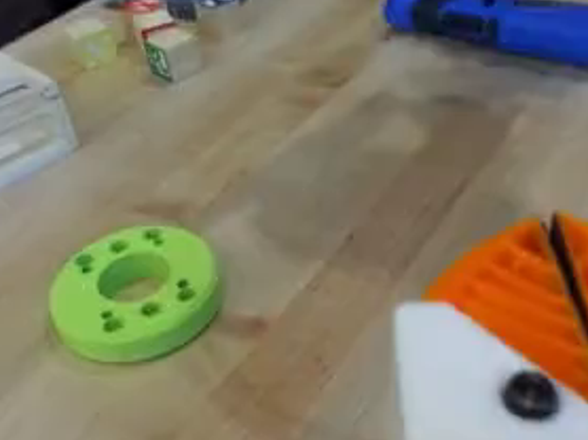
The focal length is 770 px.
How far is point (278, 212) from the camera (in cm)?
47.3
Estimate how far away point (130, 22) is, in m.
0.649
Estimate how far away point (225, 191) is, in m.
0.494
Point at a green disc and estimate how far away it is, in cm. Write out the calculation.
Pixel: (138, 284)
Edges: (52, 308), (219, 280)
Size in the image = √((219 - 52)² + (308 - 280)²) = 169 px
True size ≈ 8.5 cm
Depth = focal length · true size / size in the image = 770 · 8.5 / 169 = 38.7 cm
